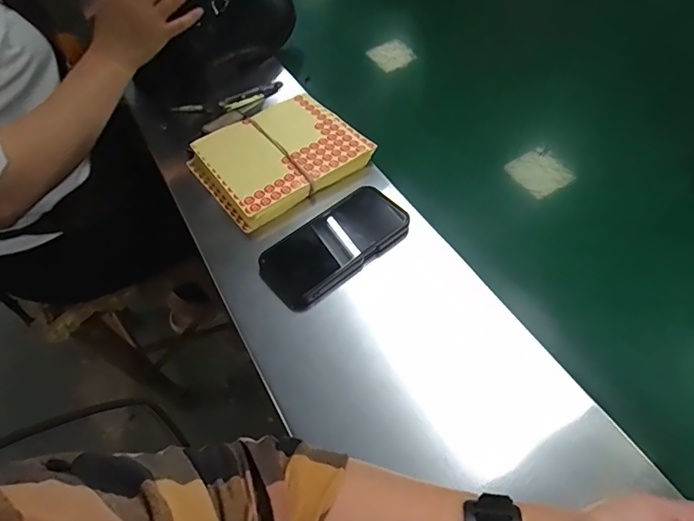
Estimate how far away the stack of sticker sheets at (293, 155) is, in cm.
58.4
